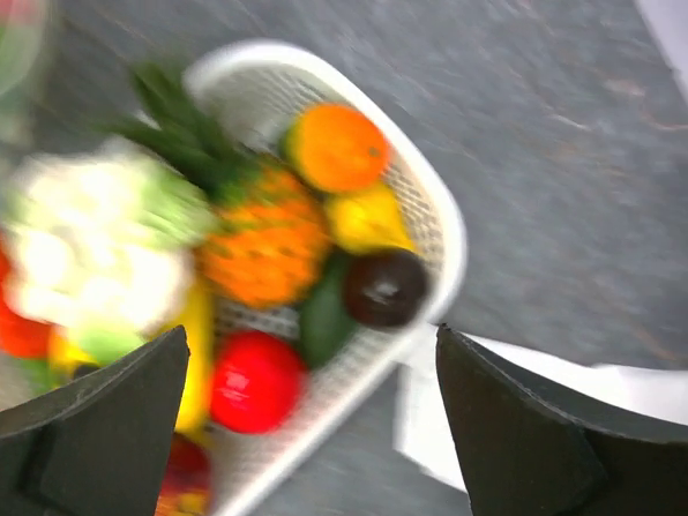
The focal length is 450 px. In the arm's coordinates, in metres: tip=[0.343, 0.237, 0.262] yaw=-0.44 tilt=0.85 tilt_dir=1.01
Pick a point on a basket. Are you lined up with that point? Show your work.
Basket: at (258, 83)
Going straight down, the gripper lands at: (277, 302)
Offset right in the image ~ -0.013 m
Offset up in the image ~ 0.164 m
Image right, in the arm's axes = (cos(yaw), sin(yaw)) = (cos(-0.44), sin(-0.44)) = (0.905, -0.426)
Image up, in the arm's axes = (-sin(yaw), cos(yaw)) = (0.426, 0.905)
Move = offset right * image right + offset up * image up = -0.013 * (0.905, -0.426) + 0.164 * (0.426, 0.905) = (0.058, 0.154) m
Goal = tip + move = (0.343, 0.237) + (0.058, 0.154) = (0.401, 0.391) m
Length of the move = sqrt(0.058**2 + 0.154**2) = 0.165 m
Lined up (within 0.02 m)? 0.165 >= 0.02, so no
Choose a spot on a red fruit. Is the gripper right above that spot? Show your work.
Red fruit: at (261, 375)
Going straight down, the gripper lands at: (277, 302)
Offset right in the image ~ -0.012 m
Offset up in the image ~ -0.053 m
Image right, in the arm's axes = (cos(yaw), sin(yaw)) = (cos(-0.44), sin(-0.44)) = (0.905, -0.426)
Image up, in the arm's axes = (-sin(yaw), cos(yaw)) = (0.426, 0.905)
Move = offset right * image right + offset up * image up = -0.012 * (0.905, -0.426) + (-0.053) * (0.426, 0.905) = (-0.033, -0.043) m
Goal = tip + move = (0.343, 0.237) + (-0.033, -0.043) = (0.310, 0.194) m
Length of the move = sqrt((-0.033)**2 + (-0.043)**2) = 0.054 m
Lined up (within 0.02 m)? 0.054 >= 0.02, so no
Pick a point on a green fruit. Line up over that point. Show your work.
Green fruit: at (327, 326)
Going straight down, the gripper lands at: (277, 302)
Offset right in the image ~ 0.039 m
Offset up in the image ~ -0.019 m
Image right, in the arm's axes = (cos(yaw), sin(yaw)) = (cos(-0.44), sin(-0.44)) = (0.905, -0.426)
Image up, in the arm's axes = (-sin(yaw), cos(yaw)) = (0.426, 0.905)
Move = offset right * image right + offset up * image up = 0.039 * (0.905, -0.426) + (-0.019) * (0.426, 0.905) = (0.027, -0.034) m
Goal = tip + move = (0.343, 0.237) + (0.027, -0.034) = (0.370, 0.203) m
Length of the move = sqrt(0.027**2 + (-0.034)**2) = 0.043 m
Lined up already (within 0.02 m)? 0.043 >= 0.02, so no
